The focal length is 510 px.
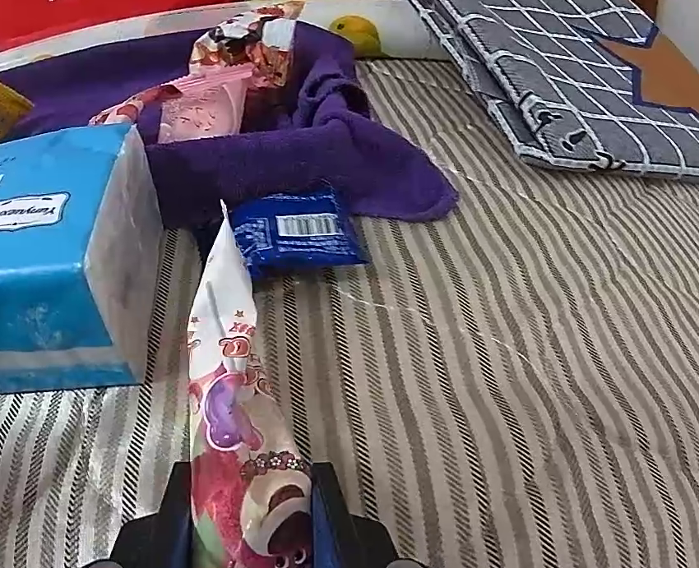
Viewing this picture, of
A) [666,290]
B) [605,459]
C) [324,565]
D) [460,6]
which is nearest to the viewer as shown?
[324,565]

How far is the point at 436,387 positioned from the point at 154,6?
1.281 feet

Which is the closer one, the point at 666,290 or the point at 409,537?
the point at 409,537

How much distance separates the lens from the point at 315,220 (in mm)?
190

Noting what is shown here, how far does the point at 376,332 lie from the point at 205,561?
0.10 m

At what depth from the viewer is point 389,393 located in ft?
0.50

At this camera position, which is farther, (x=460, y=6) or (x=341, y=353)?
(x=460, y=6)

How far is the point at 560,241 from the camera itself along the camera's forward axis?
0.22 metres

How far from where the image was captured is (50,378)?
13.5cm

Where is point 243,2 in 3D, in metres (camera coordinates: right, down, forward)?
(-0.074, -0.231, 0.360)

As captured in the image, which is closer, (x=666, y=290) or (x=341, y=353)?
(x=341, y=353)

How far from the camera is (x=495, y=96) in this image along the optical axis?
29.4 cm

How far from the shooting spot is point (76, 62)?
0.32 meters

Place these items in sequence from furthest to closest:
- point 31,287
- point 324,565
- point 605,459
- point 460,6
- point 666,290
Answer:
1. point 460,6
2. point 666,290
3. point 605,459
4. point 31,287
5. point 324,565

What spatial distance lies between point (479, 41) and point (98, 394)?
0.942 ft

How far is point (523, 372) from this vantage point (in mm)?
161

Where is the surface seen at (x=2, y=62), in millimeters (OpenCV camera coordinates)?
(-267, -195, 312)

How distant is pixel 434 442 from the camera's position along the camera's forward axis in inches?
5.46

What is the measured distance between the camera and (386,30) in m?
0.37

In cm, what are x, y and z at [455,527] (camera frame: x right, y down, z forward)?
(3.0, 6.2, 12.0)

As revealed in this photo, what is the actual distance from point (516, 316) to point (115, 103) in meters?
0.29

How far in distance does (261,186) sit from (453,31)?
0.750 feet

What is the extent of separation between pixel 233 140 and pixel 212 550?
15.2cm
